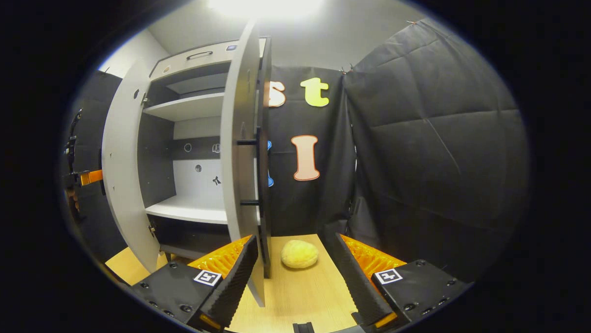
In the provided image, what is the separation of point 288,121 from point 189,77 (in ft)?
2.079

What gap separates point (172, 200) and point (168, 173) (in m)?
0.143

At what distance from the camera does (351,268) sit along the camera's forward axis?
0.082 metres

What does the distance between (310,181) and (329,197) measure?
0.185 metres

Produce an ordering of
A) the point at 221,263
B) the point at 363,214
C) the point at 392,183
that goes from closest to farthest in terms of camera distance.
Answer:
the point at 221,263 → the point at 392,183 → the point at 363,214

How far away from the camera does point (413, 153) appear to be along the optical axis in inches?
18.13

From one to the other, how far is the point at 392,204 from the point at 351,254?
2.204ft

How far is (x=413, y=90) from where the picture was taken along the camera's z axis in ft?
1.299

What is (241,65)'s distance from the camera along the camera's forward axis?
0.515 feet

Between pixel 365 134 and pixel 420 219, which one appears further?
pixel 365 134

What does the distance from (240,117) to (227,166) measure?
0.087 metres

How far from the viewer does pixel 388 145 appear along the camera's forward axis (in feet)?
1.982

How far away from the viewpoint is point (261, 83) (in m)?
0.358

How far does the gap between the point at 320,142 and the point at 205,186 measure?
2.339 ft

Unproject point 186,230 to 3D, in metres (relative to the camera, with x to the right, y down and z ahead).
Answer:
(-0.487, 0.321, 0.520)

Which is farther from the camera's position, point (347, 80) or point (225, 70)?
point (347, 80)

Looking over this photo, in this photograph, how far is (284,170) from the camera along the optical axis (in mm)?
922

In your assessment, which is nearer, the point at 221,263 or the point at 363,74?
the point at 221,263

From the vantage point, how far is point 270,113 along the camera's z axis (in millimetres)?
892

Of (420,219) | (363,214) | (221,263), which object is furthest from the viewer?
(363,214)

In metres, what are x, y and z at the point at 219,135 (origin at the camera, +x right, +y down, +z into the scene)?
(-0.342, -0.158, 0.634)

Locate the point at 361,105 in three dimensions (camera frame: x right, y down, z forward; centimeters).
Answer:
(38.4, -40.7, 78.8)

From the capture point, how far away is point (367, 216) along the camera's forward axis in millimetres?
850
